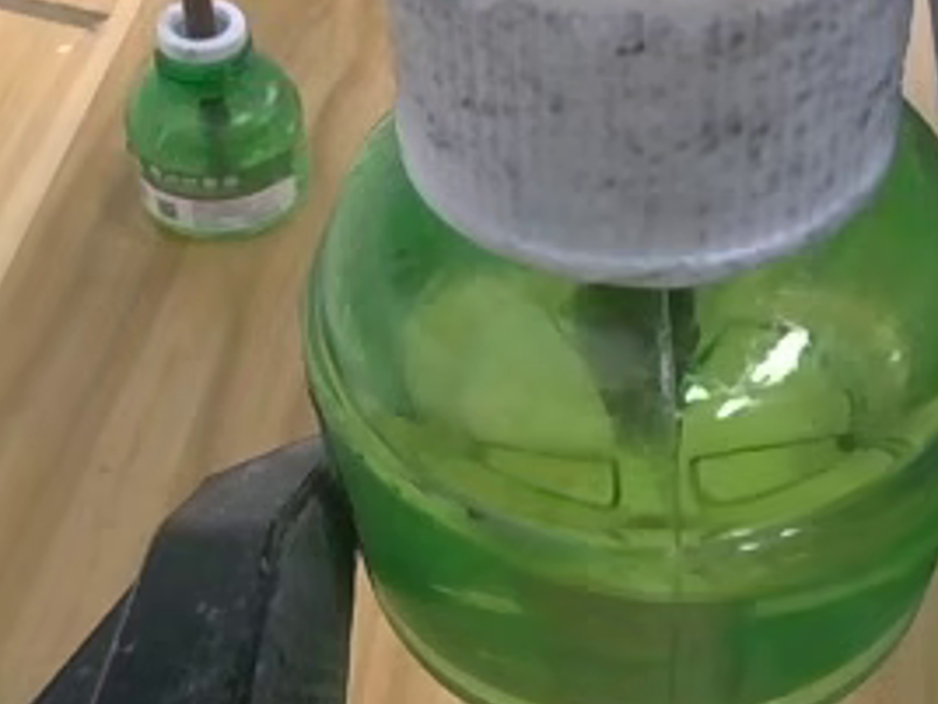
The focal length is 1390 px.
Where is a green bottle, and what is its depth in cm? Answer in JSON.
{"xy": [218, 124], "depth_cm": 33.3}
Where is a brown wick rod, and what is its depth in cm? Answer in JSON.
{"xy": [201, 19], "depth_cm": 32.2}
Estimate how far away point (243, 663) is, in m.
0.067
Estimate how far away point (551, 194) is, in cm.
6.4
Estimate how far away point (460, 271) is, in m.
0.074
